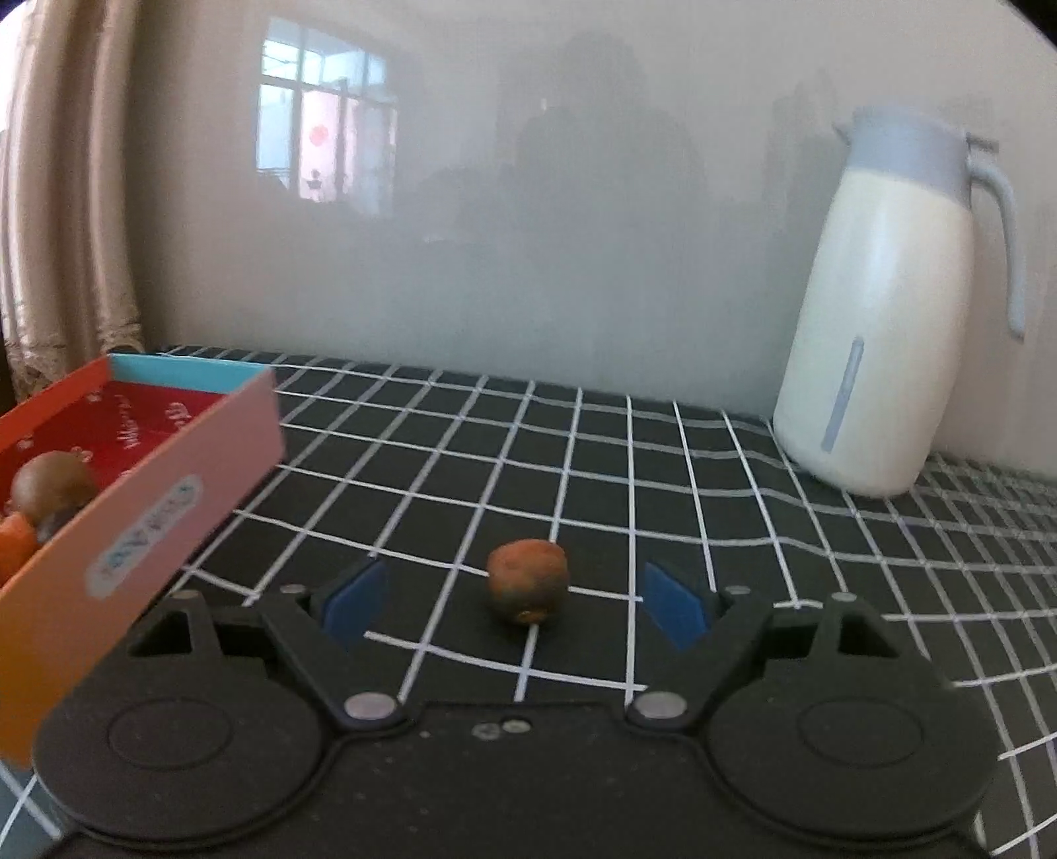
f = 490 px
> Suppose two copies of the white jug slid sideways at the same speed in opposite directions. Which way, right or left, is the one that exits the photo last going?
left
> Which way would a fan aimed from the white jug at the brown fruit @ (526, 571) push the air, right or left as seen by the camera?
left
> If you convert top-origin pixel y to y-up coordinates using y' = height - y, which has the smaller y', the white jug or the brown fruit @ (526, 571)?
the brown fruit
